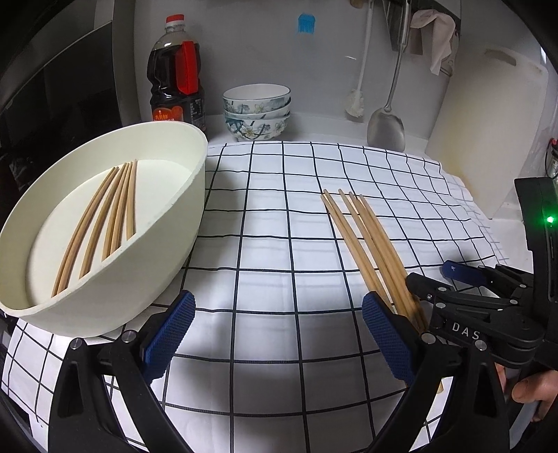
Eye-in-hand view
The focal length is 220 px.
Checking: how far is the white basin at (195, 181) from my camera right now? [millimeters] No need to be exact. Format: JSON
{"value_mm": 135}
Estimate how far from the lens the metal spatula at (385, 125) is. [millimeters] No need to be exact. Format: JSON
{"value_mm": 334}
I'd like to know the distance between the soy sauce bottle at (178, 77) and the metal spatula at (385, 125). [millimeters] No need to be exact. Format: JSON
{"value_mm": 379}
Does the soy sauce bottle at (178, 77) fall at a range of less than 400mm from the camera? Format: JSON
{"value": true}
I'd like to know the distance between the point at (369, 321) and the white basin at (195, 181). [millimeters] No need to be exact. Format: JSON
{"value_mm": 137}
